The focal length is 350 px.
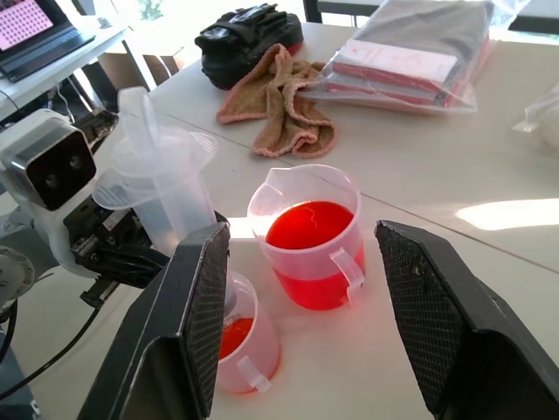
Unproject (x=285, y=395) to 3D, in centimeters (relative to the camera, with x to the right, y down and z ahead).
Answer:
(0.8, 15.4, 28.2)

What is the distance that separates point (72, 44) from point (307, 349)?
1440mm

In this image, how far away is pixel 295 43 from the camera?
0.69 m

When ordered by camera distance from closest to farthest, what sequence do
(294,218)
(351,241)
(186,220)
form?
(186,220) → (351,241) → (294,218)

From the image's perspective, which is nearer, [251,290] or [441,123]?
[251,290]

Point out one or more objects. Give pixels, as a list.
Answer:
- larger beaker (313, 238)

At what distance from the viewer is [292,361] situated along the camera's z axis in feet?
0.98

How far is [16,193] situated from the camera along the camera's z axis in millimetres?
198

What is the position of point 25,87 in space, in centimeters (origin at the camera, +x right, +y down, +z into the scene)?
(-81.7, -39.6, 111.3)

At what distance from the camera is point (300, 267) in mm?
270

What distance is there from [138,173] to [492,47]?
0.57m

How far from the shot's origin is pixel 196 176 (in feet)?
0.53

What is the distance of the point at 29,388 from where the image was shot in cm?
33.7

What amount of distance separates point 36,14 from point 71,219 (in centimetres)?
148.3

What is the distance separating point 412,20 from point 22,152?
0.56 meters

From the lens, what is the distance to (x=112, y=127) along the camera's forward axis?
9.41 inches

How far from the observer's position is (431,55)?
46.6cm

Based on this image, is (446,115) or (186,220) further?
(446,115)
